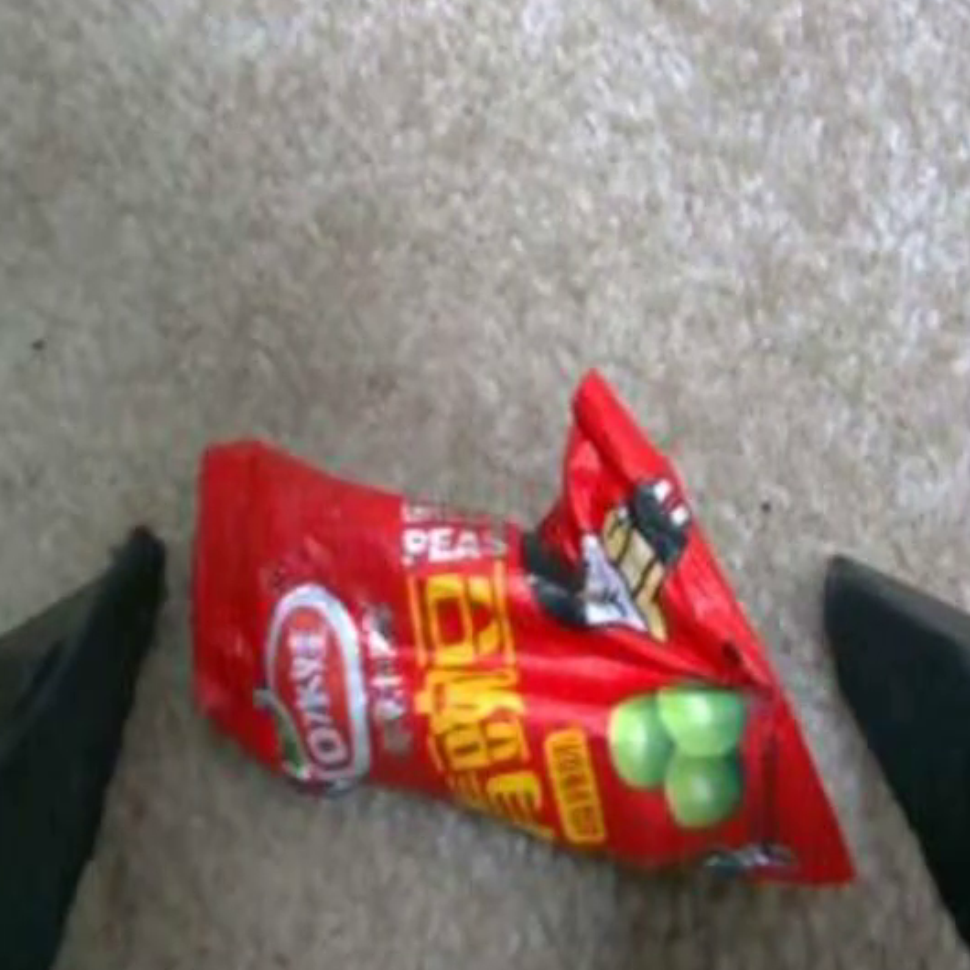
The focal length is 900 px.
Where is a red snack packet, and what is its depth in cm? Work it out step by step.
Pixel: (504, 709)
Edge pixels: (217, 724), (747, 622)
Size in the image = √((747 − 217)² + (724 − 622)²) = 540 px
True size ≈ 6.4 cm
Distance from the camera = focal length × true size ÷ size in the image = 900 × 6.4 ÷ 540 = 10.7 cm
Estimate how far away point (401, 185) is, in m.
0.144
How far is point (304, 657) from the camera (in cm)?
10.5
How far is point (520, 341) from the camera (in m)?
0.137
